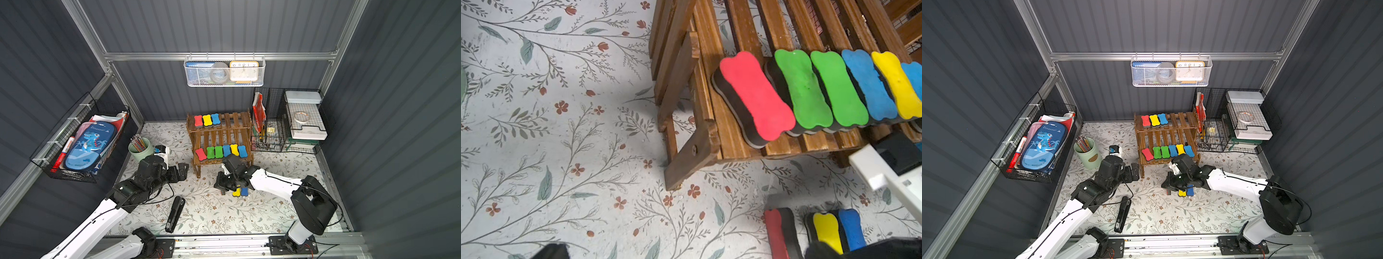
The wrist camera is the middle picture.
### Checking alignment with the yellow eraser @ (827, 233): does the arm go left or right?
Right for the yellow eraser @ (827, 233).

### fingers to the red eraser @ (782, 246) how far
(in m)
Around 0.252 m to the red eraser @ (782, 246).

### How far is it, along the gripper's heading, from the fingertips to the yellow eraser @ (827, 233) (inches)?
It's 6.5 in.

